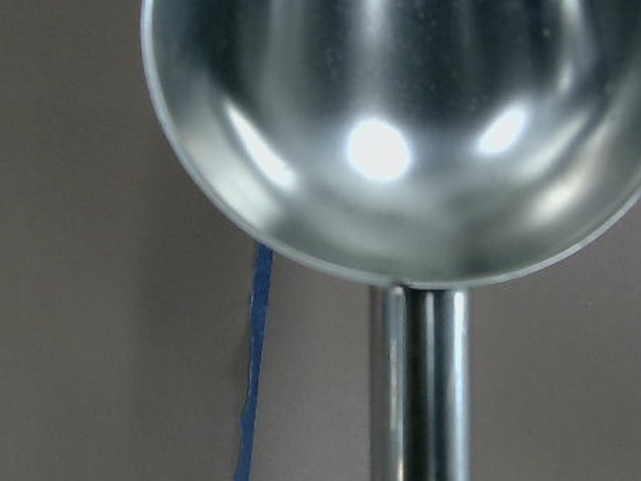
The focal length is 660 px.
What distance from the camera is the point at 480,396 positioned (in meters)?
0.42

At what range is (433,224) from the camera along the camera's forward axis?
134 mm

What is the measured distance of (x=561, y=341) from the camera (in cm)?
41.0

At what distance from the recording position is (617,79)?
0.14m

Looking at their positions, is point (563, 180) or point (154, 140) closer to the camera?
point (563, 180)

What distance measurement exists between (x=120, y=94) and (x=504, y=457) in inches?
12.71

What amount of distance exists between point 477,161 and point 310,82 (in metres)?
0.04

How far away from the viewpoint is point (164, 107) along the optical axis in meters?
0.13

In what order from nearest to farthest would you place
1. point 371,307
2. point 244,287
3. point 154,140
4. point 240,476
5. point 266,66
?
point 371,307 < point 266,66 < point 154,140 < point 244,287 < point 240,476

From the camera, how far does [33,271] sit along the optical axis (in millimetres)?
381

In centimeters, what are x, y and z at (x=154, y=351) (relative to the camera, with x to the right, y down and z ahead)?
(-9.7, 6.5, 39.7)

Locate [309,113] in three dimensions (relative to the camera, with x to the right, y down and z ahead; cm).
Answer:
(-0.2, -2.7, 14.2)

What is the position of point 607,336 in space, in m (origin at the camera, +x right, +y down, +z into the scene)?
(0.181, 0.060, 0.411)

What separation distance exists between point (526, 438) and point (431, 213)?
0.34m

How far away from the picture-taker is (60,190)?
1.214ft

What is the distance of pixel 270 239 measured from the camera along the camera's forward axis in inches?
5.00

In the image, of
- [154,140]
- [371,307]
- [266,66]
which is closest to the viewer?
[371,307]

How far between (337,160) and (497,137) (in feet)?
0.12

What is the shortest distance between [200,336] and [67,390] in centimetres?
8.4

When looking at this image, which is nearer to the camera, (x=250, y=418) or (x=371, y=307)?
(x=371, y=307)

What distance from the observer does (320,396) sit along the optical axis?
0.41 m

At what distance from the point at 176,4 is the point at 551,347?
34.7 centimetres

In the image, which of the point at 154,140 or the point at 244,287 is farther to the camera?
the point at 244,287
